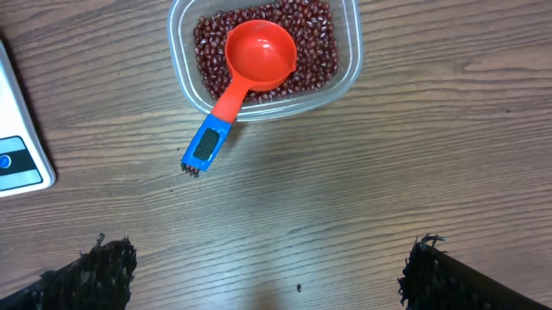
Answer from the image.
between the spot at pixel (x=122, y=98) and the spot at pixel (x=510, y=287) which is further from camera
spot at pixel (x=510, y=287)

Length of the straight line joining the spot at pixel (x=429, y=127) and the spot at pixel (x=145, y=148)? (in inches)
13

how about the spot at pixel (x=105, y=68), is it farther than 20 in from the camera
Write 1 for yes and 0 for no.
0

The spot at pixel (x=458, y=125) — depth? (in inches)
13

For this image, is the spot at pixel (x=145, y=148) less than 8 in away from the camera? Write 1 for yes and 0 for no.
0

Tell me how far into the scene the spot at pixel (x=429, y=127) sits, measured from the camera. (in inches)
13

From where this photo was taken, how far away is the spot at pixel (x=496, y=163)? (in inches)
13

